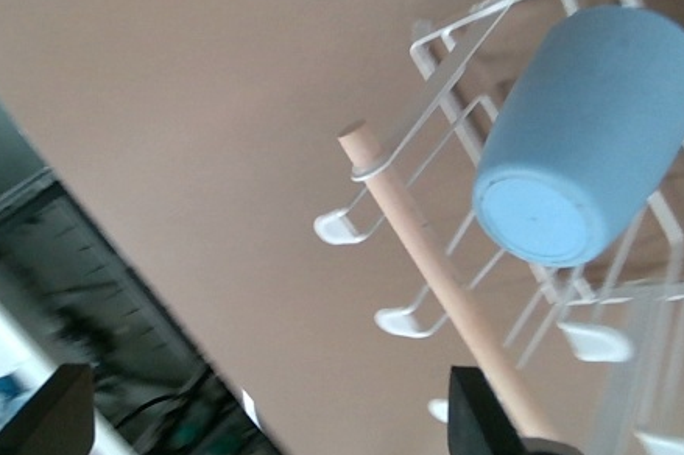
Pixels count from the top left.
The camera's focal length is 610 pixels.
[INFO] finger alignment to the wooden rod near (357, 139): Right: 30 millimeters, up: 69 millimeters.
[INFO] gripper approach offset of the wooden rod near (357, 139): 83 millimeters.
